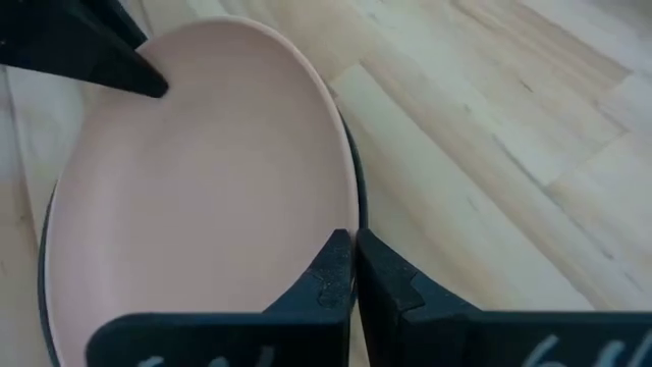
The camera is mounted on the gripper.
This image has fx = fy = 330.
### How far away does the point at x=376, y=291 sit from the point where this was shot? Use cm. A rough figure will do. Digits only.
8

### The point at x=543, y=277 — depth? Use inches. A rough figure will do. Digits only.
6

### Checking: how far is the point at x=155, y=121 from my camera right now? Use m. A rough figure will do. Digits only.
0.18

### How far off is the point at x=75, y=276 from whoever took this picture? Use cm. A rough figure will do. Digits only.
17

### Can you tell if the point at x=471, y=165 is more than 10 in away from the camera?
no

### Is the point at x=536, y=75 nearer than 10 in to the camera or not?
yes

